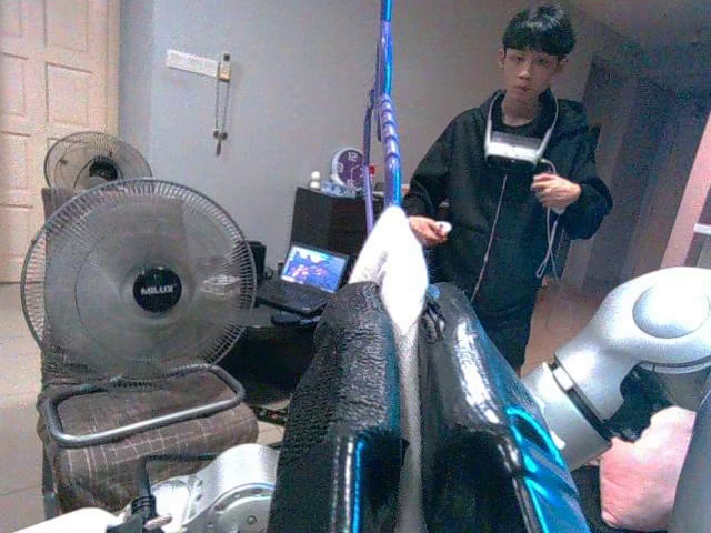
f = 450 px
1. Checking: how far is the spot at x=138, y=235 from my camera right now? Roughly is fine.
95 cm
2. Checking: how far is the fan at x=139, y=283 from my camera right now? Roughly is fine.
95 cm
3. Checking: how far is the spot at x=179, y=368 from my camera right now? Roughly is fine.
106 cm
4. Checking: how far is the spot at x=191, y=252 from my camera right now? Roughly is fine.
102 cm
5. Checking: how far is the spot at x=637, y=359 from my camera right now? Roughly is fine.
27 cm
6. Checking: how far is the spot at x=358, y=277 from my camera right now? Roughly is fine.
10 cm
